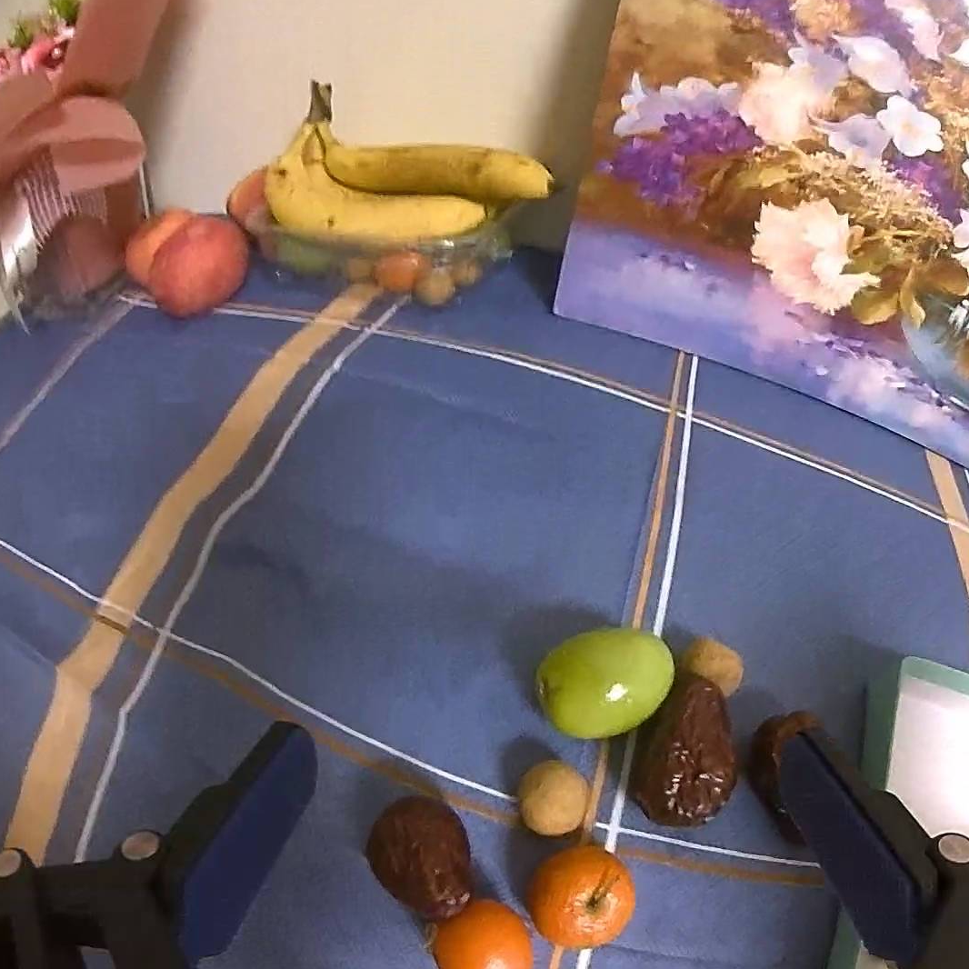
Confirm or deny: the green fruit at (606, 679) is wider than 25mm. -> yes
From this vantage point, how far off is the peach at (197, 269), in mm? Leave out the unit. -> 290
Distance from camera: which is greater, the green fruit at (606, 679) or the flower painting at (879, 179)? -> flower painting
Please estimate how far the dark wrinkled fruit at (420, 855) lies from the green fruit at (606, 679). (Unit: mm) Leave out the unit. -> 86
